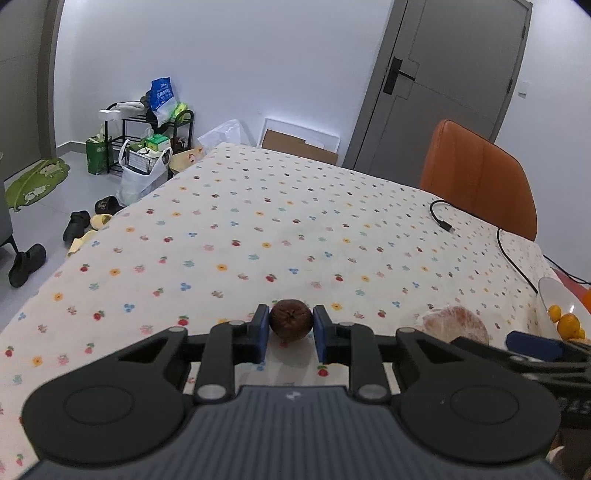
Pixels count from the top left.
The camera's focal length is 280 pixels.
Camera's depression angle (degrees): 35
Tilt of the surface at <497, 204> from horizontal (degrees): 73
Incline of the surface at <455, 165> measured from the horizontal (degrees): 62
